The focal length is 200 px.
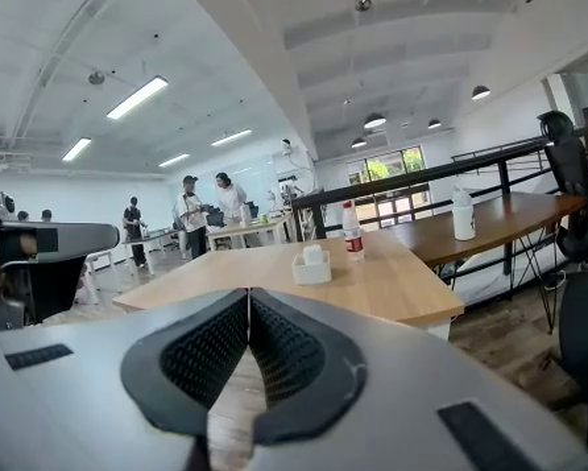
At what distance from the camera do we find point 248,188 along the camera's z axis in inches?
231.97

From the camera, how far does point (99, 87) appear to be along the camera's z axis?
1761 millimetres

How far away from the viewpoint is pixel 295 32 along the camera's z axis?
2298mm

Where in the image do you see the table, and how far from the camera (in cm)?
(386,288), 55.8 cm

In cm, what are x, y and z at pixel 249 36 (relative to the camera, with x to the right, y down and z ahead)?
(-23.6, -134.2, 92.3)

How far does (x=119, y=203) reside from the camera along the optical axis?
458.7 cm

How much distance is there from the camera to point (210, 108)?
4.022 m

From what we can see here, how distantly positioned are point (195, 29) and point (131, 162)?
192.21 inches

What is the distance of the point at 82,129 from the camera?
8.350 ft

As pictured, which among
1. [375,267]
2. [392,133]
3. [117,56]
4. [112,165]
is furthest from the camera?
[392,133]

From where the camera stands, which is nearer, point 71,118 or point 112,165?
point 71,118

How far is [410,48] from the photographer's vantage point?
3.062 metres

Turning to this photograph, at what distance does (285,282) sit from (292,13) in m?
3.541

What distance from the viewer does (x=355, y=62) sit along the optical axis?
340.9cm

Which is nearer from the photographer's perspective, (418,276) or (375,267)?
(418,276)

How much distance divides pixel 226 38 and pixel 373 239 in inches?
136.40

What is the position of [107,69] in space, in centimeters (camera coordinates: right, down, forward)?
(-277.5, -246.2, 151.4)

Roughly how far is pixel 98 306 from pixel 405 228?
3701 millimetres

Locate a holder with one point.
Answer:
(310, 272)
